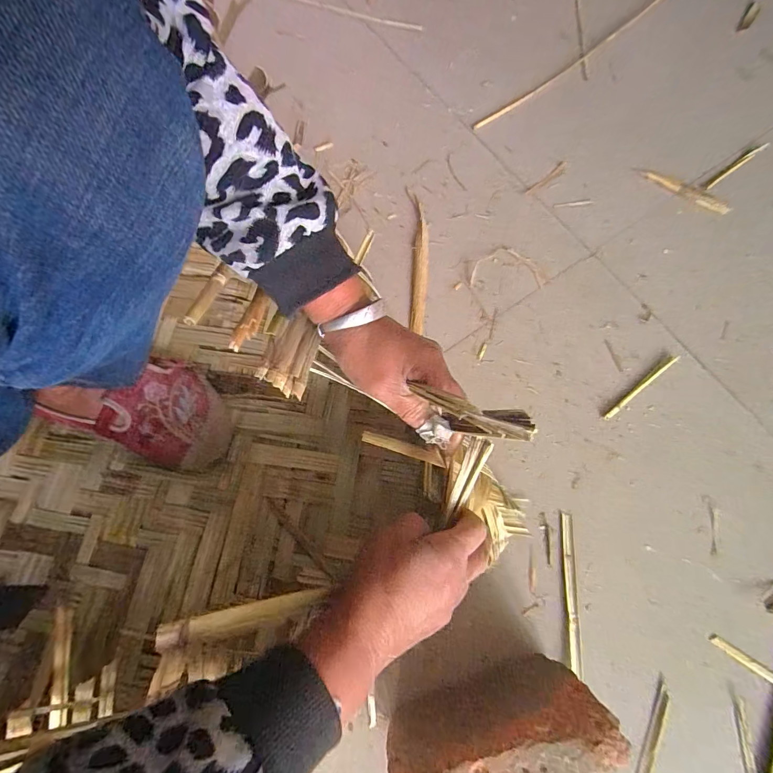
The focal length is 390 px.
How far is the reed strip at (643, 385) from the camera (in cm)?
44.5
